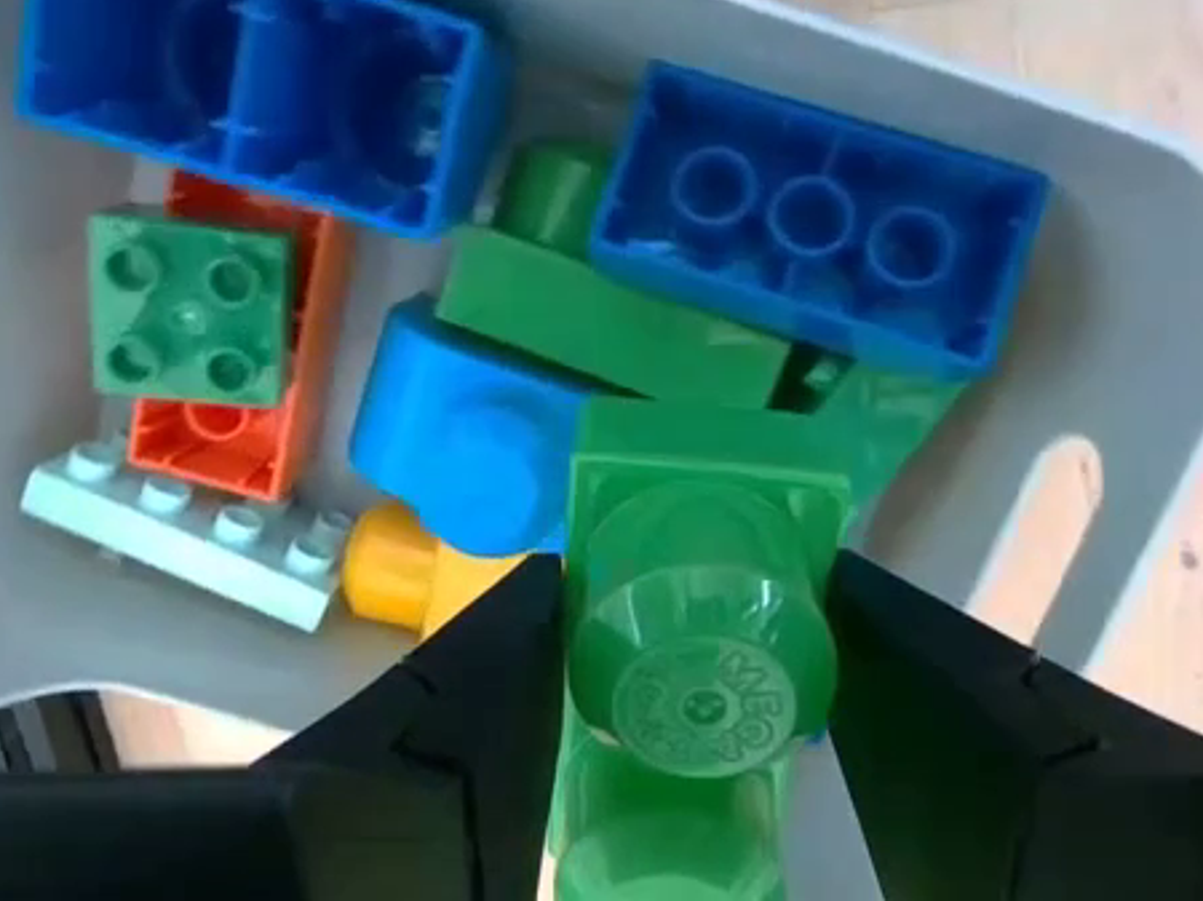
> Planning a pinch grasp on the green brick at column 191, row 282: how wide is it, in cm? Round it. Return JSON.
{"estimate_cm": 3}
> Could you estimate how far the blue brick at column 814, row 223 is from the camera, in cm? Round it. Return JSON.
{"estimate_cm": 13}
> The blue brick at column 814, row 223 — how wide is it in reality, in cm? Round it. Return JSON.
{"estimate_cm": 3}
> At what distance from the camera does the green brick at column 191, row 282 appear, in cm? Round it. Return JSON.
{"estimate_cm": 15}
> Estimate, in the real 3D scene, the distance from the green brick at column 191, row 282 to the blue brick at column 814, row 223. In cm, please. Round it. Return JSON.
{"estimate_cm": 11}
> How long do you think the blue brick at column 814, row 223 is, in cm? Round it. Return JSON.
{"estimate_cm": 6}
